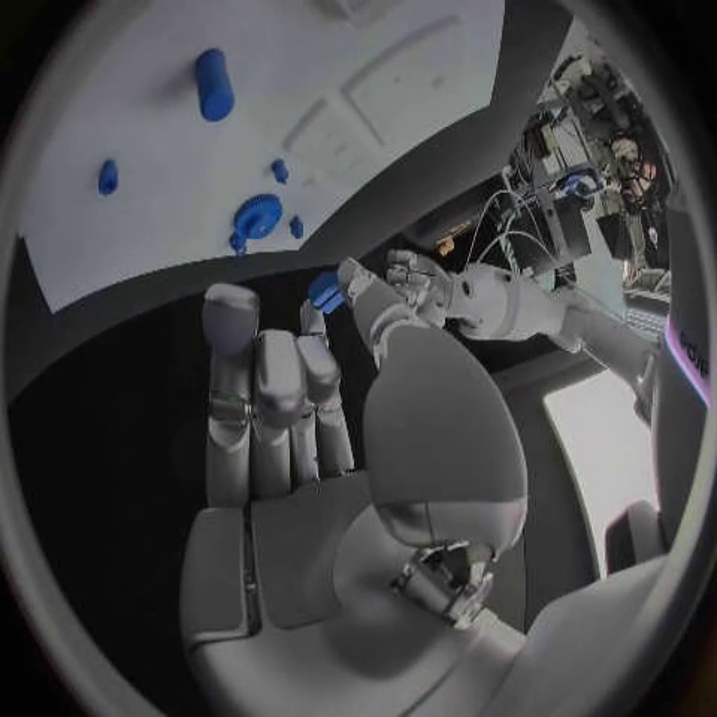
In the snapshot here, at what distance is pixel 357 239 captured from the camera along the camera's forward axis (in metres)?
0.54

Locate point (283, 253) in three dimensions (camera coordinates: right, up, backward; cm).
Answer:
(-13.9, 16.7, -36.2)

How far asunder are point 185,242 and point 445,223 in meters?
1.49

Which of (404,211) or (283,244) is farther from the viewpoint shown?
(404,211)

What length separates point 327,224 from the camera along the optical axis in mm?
358

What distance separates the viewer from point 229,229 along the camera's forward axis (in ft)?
0.64

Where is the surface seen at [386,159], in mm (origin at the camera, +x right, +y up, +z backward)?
(46, 224, -226)

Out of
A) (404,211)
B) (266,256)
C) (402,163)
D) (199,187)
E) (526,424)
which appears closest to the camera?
(199,187)

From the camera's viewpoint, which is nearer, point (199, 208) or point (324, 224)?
point (199, 208)

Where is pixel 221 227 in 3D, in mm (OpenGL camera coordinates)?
(-154, 122, -185)

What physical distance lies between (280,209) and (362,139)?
0.378 ft

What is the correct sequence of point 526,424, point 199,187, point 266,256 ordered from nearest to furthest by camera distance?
point 199,187 < point 266,256 < point 526,424

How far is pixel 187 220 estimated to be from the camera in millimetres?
140

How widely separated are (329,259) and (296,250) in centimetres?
19.8

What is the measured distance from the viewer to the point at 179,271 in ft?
0.65

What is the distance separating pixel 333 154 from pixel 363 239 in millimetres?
410

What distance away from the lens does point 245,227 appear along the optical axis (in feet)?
0.63

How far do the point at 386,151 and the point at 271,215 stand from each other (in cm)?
16.4

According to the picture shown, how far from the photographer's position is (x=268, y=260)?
354 millimetres

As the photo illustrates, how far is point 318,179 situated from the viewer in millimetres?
212

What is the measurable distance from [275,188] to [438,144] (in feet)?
0.84

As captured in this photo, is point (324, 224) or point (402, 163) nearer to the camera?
point (402, 163)

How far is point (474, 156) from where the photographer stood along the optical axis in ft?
0.96
